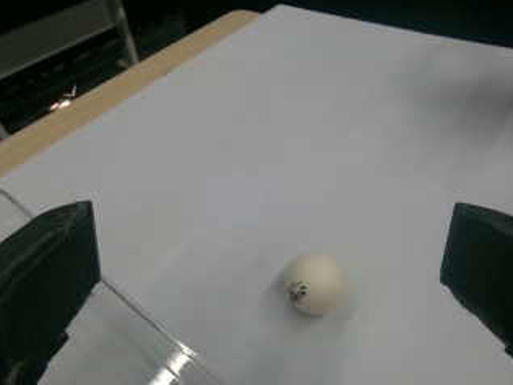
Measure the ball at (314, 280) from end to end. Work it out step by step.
Real size: about 3.8 cm
Endpoints: (302, 256), (330, 311)
Size in pixels = sqrt((330 - 302)^2 + (311 - 256)^2) = 62 px
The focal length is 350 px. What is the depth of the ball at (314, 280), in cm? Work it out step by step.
Distance = focal length * real size / size in pixels = 350 * 3.8 / 62 = 21.5 cm
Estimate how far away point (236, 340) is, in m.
0.236
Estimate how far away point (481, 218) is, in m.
0.075
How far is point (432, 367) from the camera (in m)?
0.216
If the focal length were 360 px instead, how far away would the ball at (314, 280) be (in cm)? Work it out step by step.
Distance = focal length * real size / size in pixels = 360 * 3.8 / 62 = 22.1 cm
